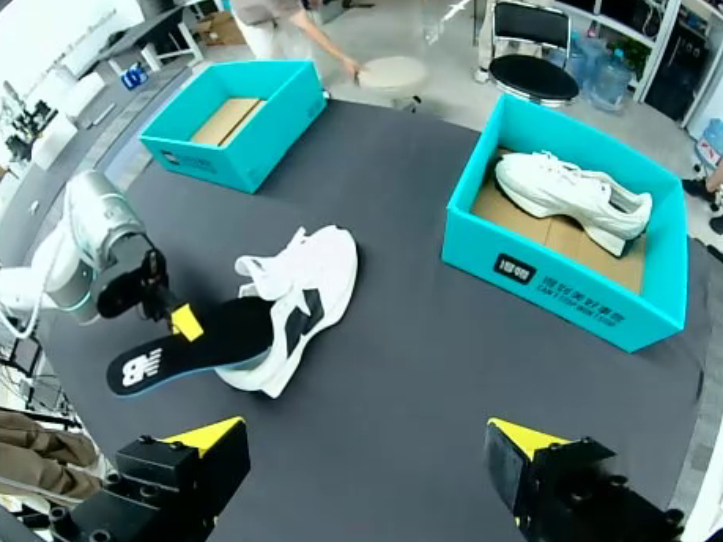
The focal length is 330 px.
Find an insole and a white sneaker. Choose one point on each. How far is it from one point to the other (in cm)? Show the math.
Insole: pixel (237, 334), depth: about 39.1 cm
White sneaker: pixel (306, 279), depth: about 45.9 cm
Offset in the image plane: about 10.6 cm
Depth offset = 45.9 - 39.1 = 6.8 cm
Total distance = sqrt(offset in the image plane^2 + depth offset^2) = sqrt(10.6^2 + 6.8^2) = 12.6 cm
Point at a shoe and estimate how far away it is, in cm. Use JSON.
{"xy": [544, 185], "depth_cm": 45.8}
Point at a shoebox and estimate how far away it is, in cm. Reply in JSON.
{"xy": [629, 298], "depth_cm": 32.0}
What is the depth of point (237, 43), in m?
2.478
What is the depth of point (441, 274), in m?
0.512
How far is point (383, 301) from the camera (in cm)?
51.2
